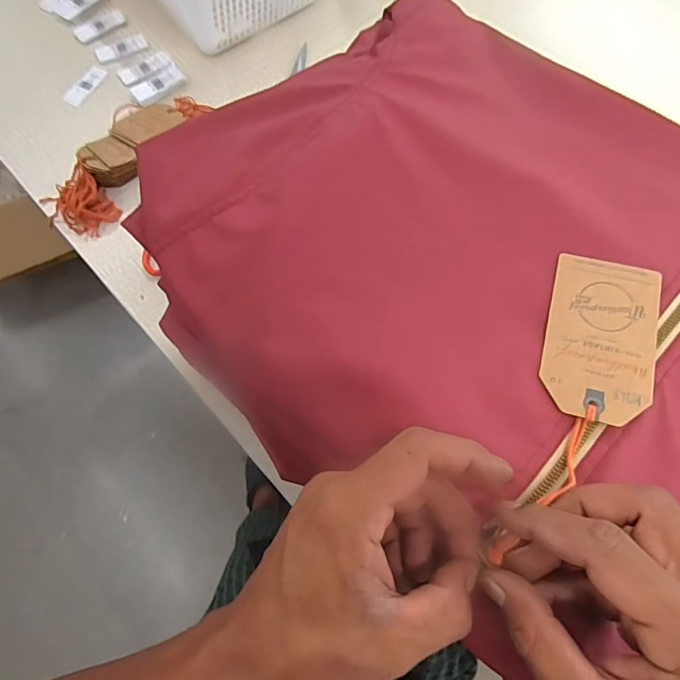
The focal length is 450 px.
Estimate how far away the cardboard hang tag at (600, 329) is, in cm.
25.9
